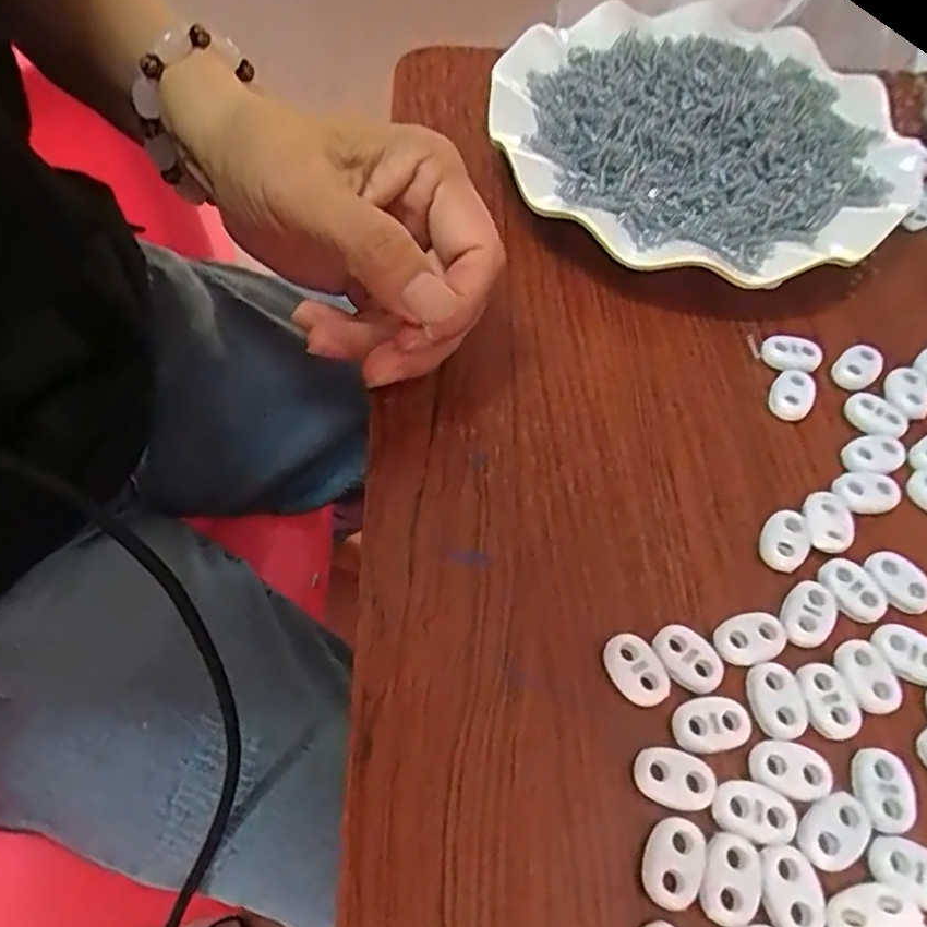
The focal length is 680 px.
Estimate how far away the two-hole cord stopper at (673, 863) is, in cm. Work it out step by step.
Opposite edges: (673, 816), (673, 911)
Real span ≈ 2.6 cm
Apparent span = 911 - 816 = 95 px
Distance = focal length × real span / apparent span = 680 × 2.6 / 95 = 18.6 cm
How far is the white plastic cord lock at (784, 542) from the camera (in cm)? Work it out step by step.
Opposite edges: (784, 510), (784, 573)
Real span ≈ 2.1 cm
Apparent span = 573 - 510 = 63 px
Distance = focal length × real span / apparent span = 680 × 2.1 / 63 = 22.7 cm
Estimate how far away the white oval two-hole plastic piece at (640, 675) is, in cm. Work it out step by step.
Opposite edges: (613, 636), (659, 704)
Real span ≈ 2.5 cm
Apparent span = √((659 - 613)² + (704 - 636)²) = 82 px
Distance = focal length × real span / apparent span = 680 × 2.5 / 82 = 20.7 cm
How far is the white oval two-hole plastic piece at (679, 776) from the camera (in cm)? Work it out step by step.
Opposite edges: (633, 780), (716, 780)
Real span ≈ 2.4 cm
Apparent span = 716 - 633 = 83 px
Distance = focal length × real span / apparent span = 680 × 2.4 / 83 = 19.7 cm
